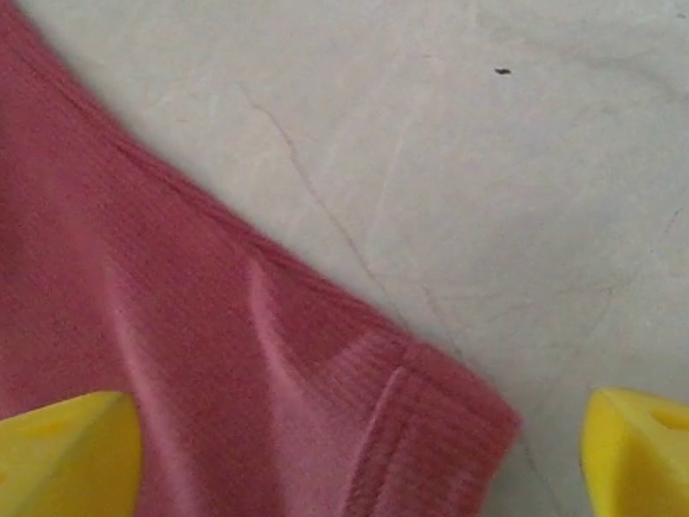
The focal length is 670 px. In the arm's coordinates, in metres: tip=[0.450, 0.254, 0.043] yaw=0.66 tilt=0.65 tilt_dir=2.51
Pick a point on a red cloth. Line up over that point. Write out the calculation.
Red cloth: at (16, 261)
Going straight down, the gripper lands at: (380, 406)
Error right in the picture ≈ -0.082 m
Error up in the picture ≈ 0.025 m
Picture right, in the arm's axes = (cos(yaw), sin(yaw)) = (cos(0.66), sin(0.66)) = (0.790, 0.613)
Picture up, in the arm's axes = (-sin(yaw), cos(yaw)) = (-0.613, 0.790)
Move = error right * picture right + error up * picture up = -0.082 * (0.790, 0.613) + 0.025 * (-0.613, 0.790) = (-0.080, -0.031) m
Target = tip + move = (0.450, 0.254) + (-0.080, -0.031) = (0.370, 0.223) m
Distance to move = sqrt((-0.080)^2 + (-0.031)^2) = 0.086 m
Lined up already (within 0.02 m)? 0.086 >= 0.02, so no
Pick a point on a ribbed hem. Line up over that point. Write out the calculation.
Ribbed hem: at (441, 433)
Going straight down, the gripper lands at: (380, 406)
Error right in the picture ≈ 0.010 m
Error up in the picture ≈ -0.004 m
Picture right, in the arm's axes = (cos(yaw), sin(yaw)) = (cos(0.66), sin(0.66)) = (0.790, 0.613)
Picture up, in the arm's axes = (-sin(yaw), cos(yaw)) = (-0.613, 0.790)
Move = error right * picture right + error up * picture up = 0.010 * (0.790, 0.613) + (-0.004) * (-0.613, 0.790) = (0.010, 0.003) m
Target = tip + move = (0.450, 0.254) + (0.010, 0.003) = (0.460, 0.257) m
Distance to move = sqrt(0.010^2 + 0.003^2) = 0.010 m
Lined up already (within 0.02 m)? 0.010 < 0.02, so yes
